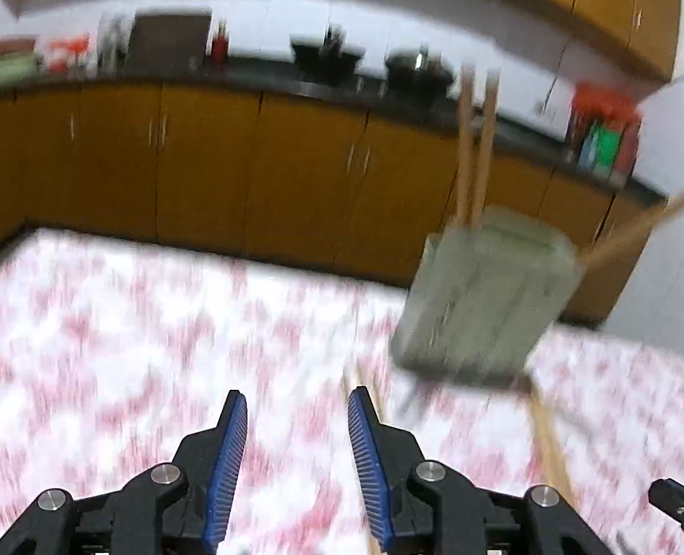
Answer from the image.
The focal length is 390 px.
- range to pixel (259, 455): 23.7 centimetres
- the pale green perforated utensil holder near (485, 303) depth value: 29.6 centimetres
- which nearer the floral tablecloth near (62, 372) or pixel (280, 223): The floral tablecloth near (62, 372)
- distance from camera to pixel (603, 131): 162.1 centimetres
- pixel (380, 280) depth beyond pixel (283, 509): 144.8 centimetres
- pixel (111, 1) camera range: 138.2 centimetres
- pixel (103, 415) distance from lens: 22.3 centimetres
